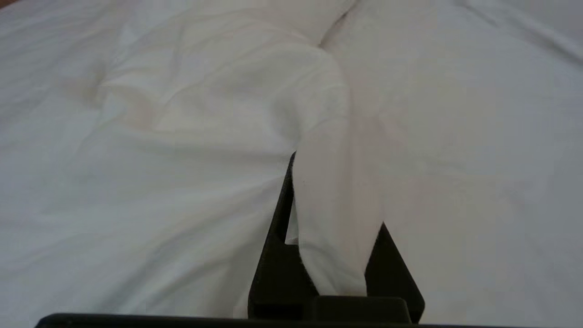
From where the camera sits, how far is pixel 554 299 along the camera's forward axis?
24.4 centimetres

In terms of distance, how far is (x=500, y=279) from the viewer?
10.22 inches

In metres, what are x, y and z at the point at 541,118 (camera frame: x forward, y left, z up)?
(0.363, -0.310, 0.059)

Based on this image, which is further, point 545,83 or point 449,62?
point 449,62

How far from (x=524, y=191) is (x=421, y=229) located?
118mm

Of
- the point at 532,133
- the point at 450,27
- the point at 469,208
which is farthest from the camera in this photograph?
the point at 450,27

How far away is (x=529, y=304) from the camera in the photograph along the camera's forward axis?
0.24 metres

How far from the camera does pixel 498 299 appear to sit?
0.822 feet

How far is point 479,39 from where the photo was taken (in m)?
0.51

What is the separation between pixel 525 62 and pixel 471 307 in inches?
15.38

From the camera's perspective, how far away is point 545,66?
1.396 ft

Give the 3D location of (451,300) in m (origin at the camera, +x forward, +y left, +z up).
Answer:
(0.256, -0.140, -0.116)

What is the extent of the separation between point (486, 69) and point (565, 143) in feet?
0.56

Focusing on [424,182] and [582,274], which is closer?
[582,274]

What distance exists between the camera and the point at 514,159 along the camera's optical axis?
333 mm

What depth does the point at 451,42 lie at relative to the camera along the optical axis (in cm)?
51.8

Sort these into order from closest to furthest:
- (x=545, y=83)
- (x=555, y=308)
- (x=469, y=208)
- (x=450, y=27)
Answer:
(x=555, y=308) → (x=469, y=208) → (x=545, y=83) → (x=450, y=27)

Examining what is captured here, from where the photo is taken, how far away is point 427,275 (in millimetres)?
272

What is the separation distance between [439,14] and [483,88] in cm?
23.3

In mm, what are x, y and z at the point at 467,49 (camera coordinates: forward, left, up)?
(497, -300, 198)

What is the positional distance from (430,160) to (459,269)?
131 millimetres

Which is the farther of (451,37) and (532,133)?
(451,37)

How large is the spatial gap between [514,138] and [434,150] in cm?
9.4
